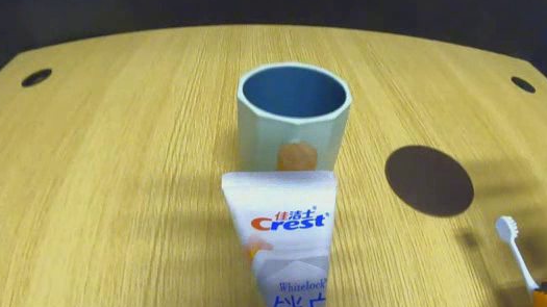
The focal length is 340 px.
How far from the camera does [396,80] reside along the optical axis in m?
0.41

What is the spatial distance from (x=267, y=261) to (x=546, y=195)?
0.34 metres

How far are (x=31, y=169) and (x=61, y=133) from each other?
0.06m

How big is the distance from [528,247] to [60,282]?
0.39 meters

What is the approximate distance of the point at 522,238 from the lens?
23.4cm

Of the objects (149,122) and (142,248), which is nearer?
(142,248)

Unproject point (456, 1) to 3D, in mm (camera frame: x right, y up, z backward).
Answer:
(317, 325, -477)

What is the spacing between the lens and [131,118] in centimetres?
33.2

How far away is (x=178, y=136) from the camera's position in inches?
12.23

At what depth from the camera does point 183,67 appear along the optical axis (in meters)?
0.41

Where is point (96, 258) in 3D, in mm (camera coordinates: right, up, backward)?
(-133, -84, -211)

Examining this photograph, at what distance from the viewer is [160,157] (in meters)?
0.29

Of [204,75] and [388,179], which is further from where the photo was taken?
[204,75]

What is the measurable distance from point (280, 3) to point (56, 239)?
482 mm

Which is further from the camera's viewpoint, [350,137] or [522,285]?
[350,137]

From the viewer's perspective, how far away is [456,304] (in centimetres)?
19.1

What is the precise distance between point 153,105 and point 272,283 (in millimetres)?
291

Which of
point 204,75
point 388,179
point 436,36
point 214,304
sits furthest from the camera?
point 436,36

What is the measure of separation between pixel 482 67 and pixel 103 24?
664 mm

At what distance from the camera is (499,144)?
1.100 ft

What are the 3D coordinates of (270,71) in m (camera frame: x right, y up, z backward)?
(-0.003, 0.066, -0.228)

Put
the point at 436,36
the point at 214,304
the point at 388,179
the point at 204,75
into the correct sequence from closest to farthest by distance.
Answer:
the point at 214,304 → the point at 388,179 → the point at 204,75 → the point at 436,36

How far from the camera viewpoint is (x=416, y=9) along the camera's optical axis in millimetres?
504
